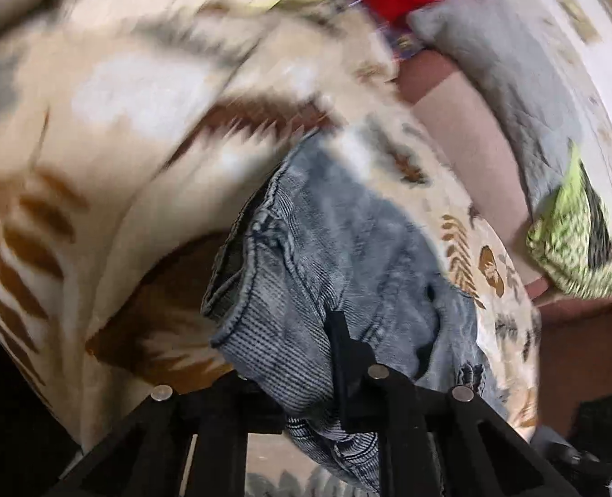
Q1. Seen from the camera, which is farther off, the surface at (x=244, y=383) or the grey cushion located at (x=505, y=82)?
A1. The grey cushion located at (x=505, y=82)

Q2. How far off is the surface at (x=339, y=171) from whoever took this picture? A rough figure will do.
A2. Roughly 19 cm

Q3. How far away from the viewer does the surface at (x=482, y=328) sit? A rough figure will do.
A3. Roughly 34 cm

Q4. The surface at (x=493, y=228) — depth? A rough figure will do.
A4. Roughly 61 cm

